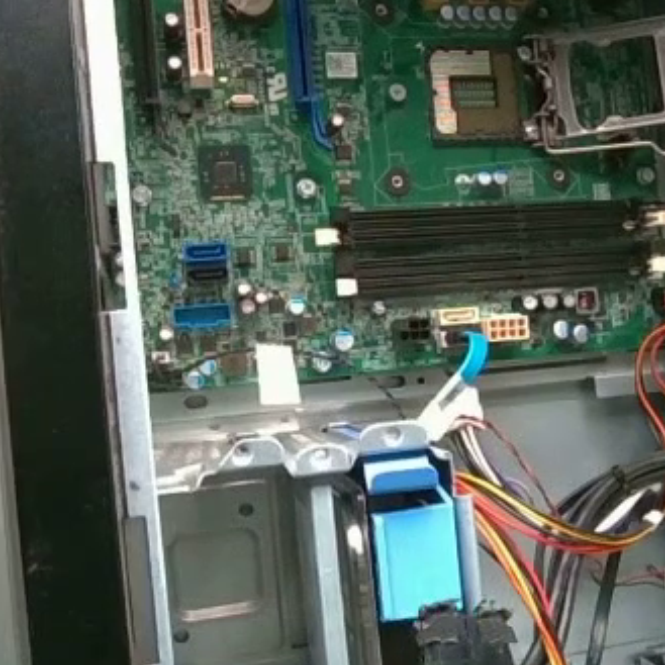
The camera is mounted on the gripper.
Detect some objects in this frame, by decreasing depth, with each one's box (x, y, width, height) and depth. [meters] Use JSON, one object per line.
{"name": "blue plastic latch", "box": [372, 503, 91, 120], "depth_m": 0.197}
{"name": "blue plastic latch", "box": [364, 455, 75, 42], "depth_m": 0.190}

